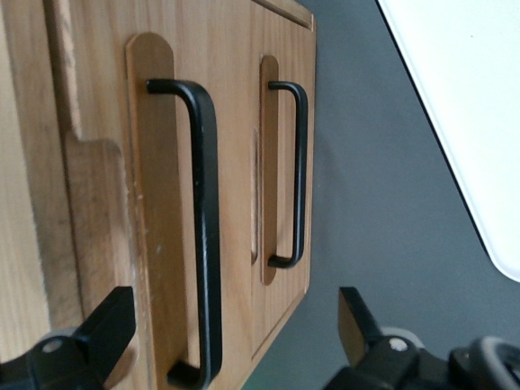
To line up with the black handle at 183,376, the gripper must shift left.
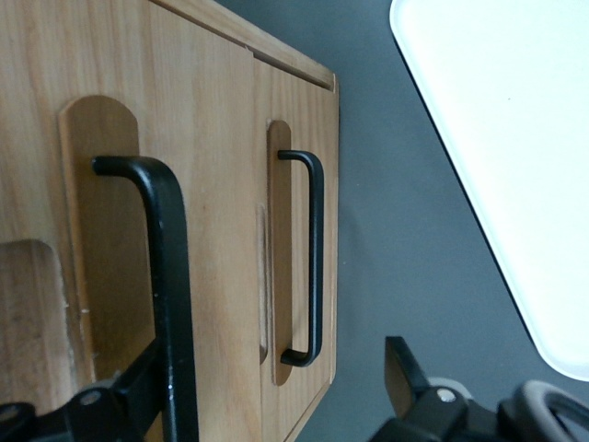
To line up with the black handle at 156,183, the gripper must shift left.
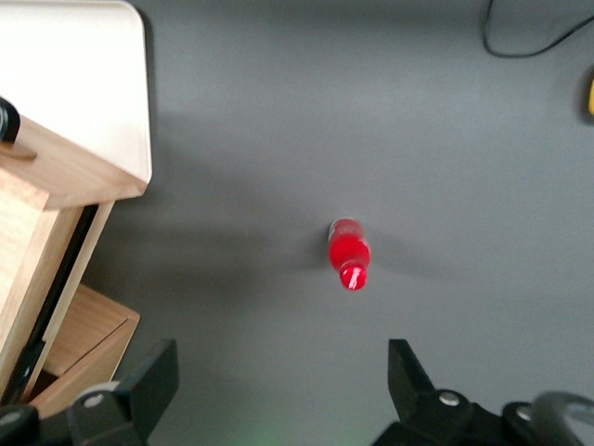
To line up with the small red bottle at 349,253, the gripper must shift right.
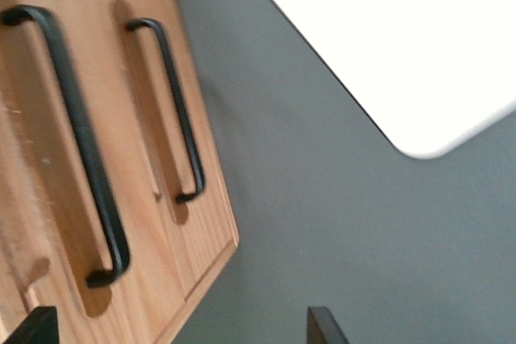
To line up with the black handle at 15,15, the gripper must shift left.
